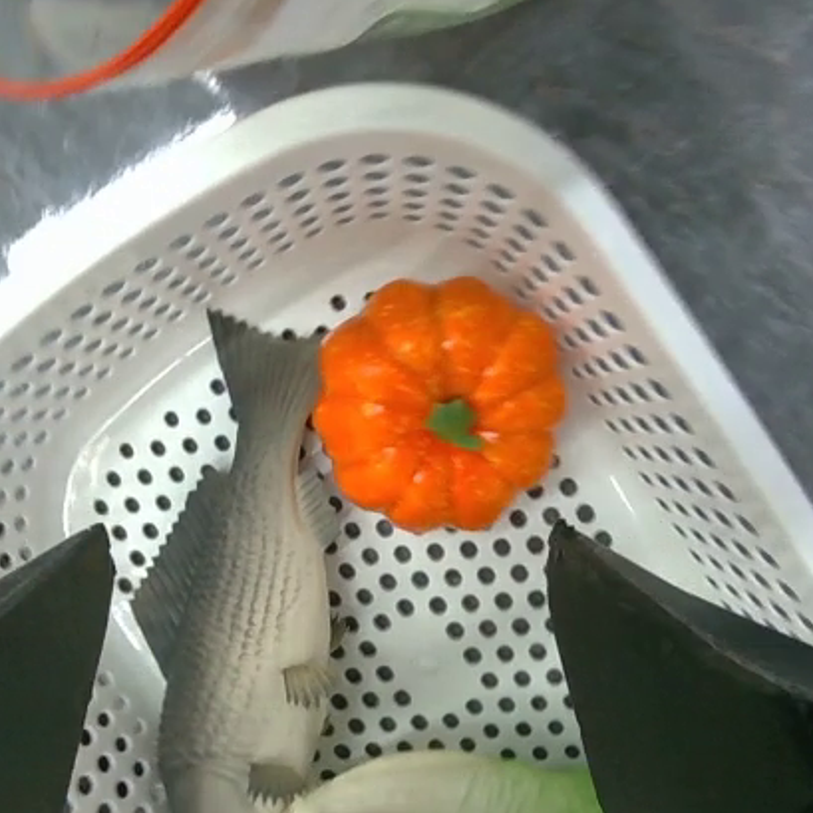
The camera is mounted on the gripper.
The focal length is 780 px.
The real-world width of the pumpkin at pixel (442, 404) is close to 7 centimeters.
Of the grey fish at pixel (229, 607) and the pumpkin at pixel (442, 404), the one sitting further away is the grey fish.
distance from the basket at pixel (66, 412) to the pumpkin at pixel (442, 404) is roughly 13 centimeters
